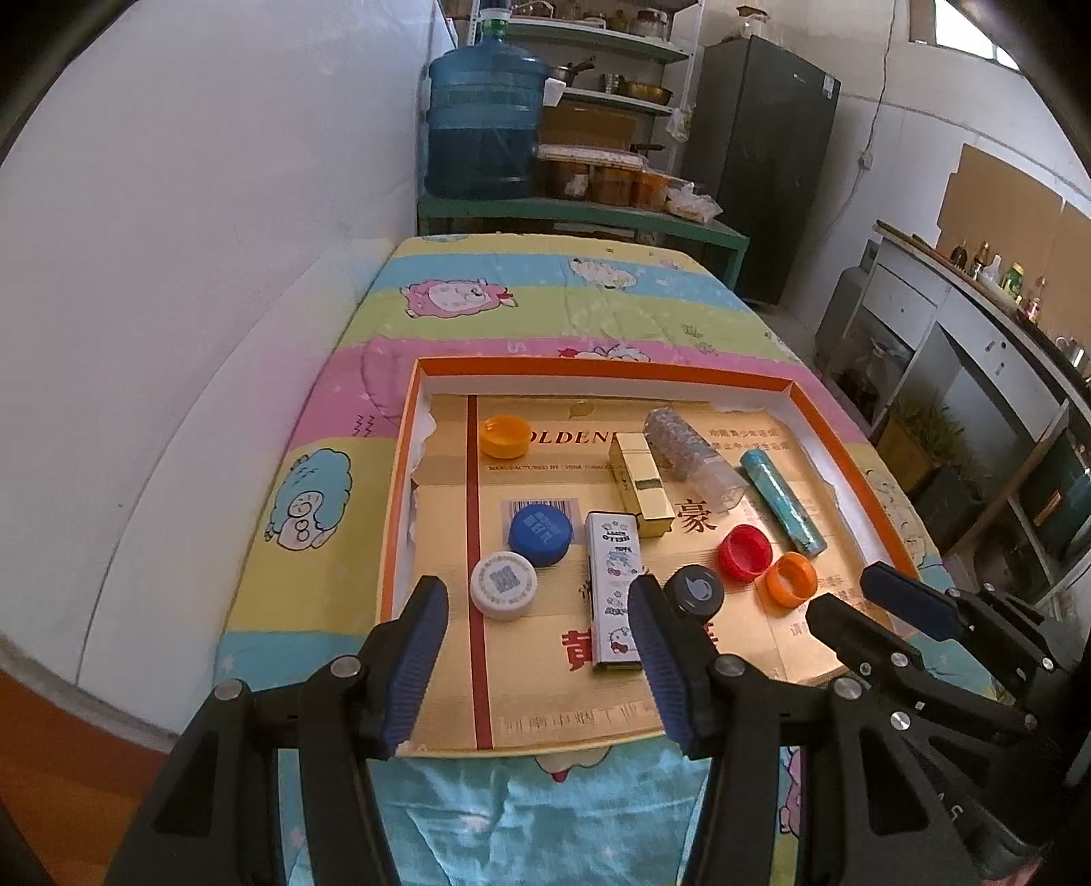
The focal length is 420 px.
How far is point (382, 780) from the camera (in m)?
0.125
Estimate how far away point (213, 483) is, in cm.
16.7
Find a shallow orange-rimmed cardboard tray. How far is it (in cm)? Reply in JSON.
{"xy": [513, 687], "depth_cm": 16.0}
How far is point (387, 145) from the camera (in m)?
0.436
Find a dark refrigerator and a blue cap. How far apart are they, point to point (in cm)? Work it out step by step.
Dark refrigerator: pixel (759, 152), depth ≈ 130.1 cm
Blue cap: pixel (539, 533), depth ≈ 19.5 cm
Difference across the image ≈ 182.9 cm
Depth difference = 130.1 − 19.5 = 110.6 cm
Straight-line distance = √(difference across the image² + depth difference²) = √(182.9² + 110.6²) = 213.7 cm
